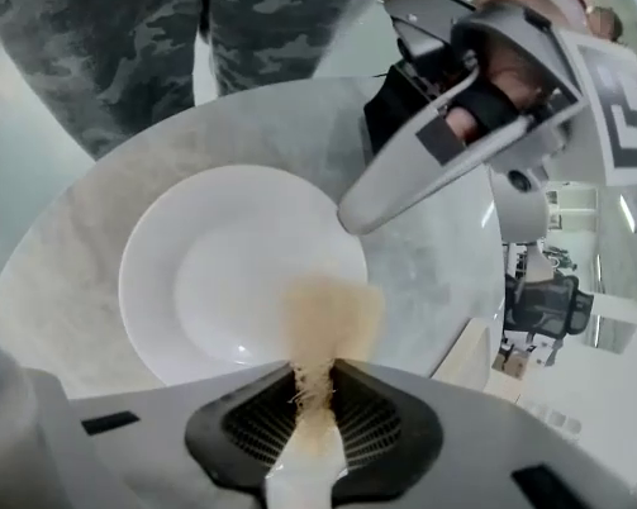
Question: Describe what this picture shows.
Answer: A gripper holds a brush with tan bristles over a white plate on a round table, while a person in camouflage trousers stands nearby and a hand holds another device.

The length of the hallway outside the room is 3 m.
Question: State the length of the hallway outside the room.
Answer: The hallway outside the room is 3 m long.

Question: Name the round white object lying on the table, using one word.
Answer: Plate

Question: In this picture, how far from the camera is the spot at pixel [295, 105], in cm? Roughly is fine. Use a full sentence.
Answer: The spot at pixel [295, 105] is at a depth of 12 cm.

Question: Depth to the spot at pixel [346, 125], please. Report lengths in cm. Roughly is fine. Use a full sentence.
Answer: The spot at pixel [346, 125] has a depth from the camera of 14 cm.

